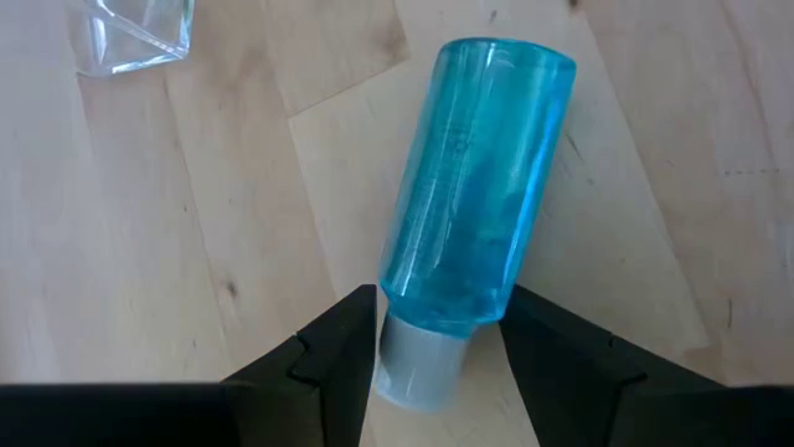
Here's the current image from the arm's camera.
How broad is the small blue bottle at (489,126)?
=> The small blue bottle at (489,126): about 1.2 inches.
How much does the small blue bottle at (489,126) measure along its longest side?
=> around 3.5 inches
